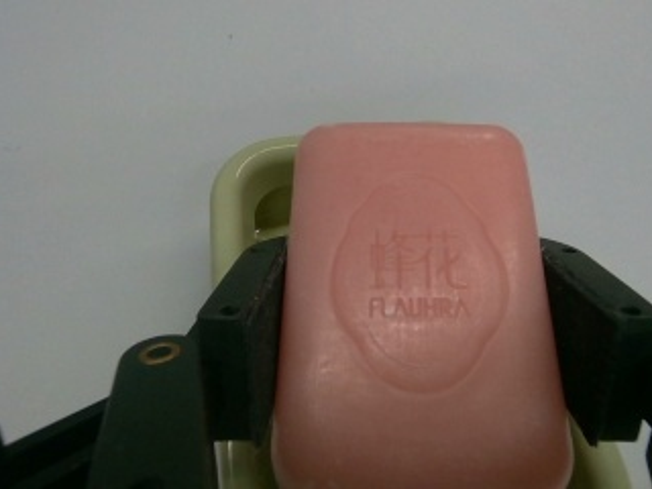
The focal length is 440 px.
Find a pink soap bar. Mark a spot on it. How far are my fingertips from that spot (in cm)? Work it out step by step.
Where the fingertips would meet: pixel (398, 274), depth ≈ 11.4 cm
Pink soap bar: pixel (422, 404), depth ≈ 6.9 cm
Ahead = object depth - fingertip depth = 6.9 - 11.4 = -4.5 cm
Right of the fingertips ≈ 0.0 cm
Down from the fingertips ≈ 1.7 cm
Straight-line distance = √(ahead² + right² + down²) = √((-4.5)² + 0.0² + 1.7²) = 4.8 cm
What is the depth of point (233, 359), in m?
0.068
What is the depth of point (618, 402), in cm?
6.9
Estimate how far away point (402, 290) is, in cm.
7.5
